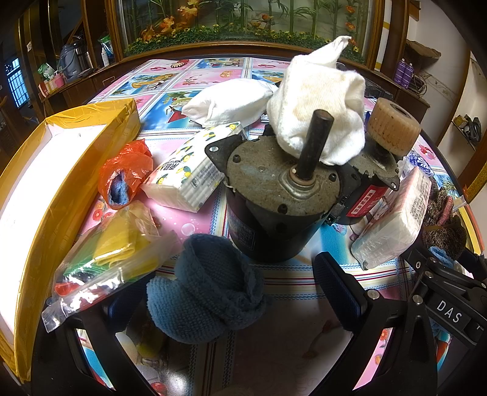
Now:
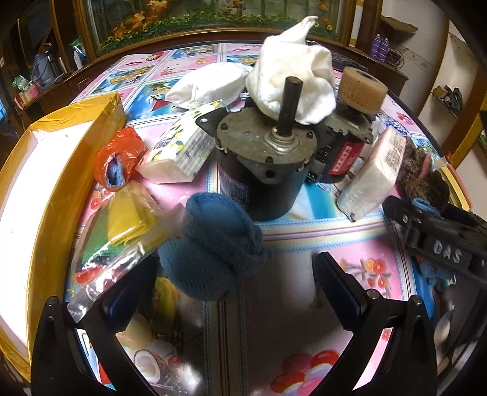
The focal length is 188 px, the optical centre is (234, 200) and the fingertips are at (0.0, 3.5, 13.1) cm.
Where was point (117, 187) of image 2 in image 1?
[119, 205]
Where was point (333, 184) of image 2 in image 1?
[350, 225]
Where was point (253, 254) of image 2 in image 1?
[248, 310]
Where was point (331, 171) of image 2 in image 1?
[350, 214]
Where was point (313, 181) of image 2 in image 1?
[329, 222]
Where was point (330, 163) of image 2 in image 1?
[349, 206]
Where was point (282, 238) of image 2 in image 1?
[285, 283]
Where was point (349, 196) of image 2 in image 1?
[365, 245]
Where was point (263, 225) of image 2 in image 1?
[268, 267]
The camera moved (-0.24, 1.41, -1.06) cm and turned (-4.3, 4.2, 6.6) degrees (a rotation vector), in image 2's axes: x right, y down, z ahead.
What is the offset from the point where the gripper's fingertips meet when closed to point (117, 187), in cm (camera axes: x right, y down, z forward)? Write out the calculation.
In image 1: (119, 205)
Lens distortion: too large to triangulate
Depth by eye ~ 11.8 cm
Right of the camera ~ -8.5 cm
Down from the camera ~ -0.9 cm
From the fingertips = (right, down, depth) - fingertips = (-8.5, -0.9, 11.8) - (0.0, 3.5, 13.1) = (-8.5, -4.4, -1.3) cm
If I closed now, would that point be between the fingertips? no
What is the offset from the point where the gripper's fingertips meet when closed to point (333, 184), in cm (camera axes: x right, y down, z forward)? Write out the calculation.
In image 1: (350, 225)
Lens distortion: too large to triangulate
Depth by eye ~ 14.4 cm
Right of the camera ~ 8.5 cm
Down from the camera ~ -1.4 cm
From the fingertips = (right, down, depth) - fingertips = (8.5, -1.4, 14.4) - (0.0, 3.5, 13.1) = (8.5, -4.9, 1.3) cm
If I closed now, would that point be between the fingertips? no
